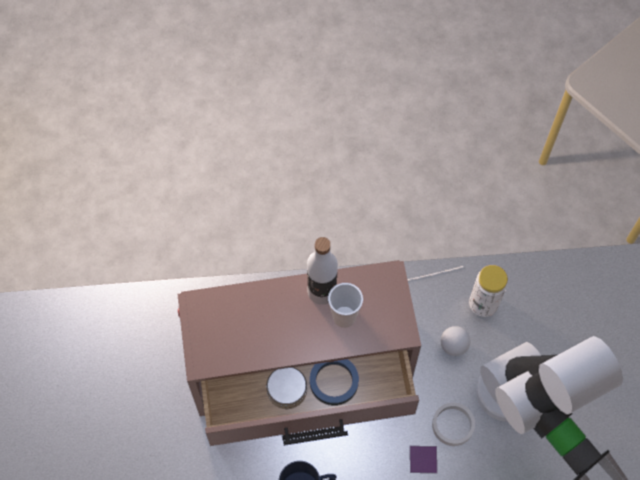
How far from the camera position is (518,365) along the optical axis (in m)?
2.16

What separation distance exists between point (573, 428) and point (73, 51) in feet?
7.72

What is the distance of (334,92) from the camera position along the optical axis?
11.926ft

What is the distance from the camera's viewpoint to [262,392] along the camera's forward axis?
7.374ft

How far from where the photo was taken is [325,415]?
6.985ft

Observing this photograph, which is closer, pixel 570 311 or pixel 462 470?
pixel 462 470

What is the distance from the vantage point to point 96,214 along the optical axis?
3436 mm

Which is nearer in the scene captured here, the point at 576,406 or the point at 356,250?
the point at 576,406

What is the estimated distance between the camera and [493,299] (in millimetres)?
2367

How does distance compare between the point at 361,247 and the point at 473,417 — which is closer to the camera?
the point at 473,417

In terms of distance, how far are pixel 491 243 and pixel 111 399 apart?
1.47 m

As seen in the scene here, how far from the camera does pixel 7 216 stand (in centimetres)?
343.2

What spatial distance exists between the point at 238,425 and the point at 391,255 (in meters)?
1.36

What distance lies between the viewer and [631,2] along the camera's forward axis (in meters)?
3.80

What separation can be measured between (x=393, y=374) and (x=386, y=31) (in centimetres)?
179.2

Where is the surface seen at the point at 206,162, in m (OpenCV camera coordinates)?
(-0.372, -0.254, 3.518)

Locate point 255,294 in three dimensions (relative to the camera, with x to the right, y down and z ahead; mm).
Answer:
(-133, 113, 2216)
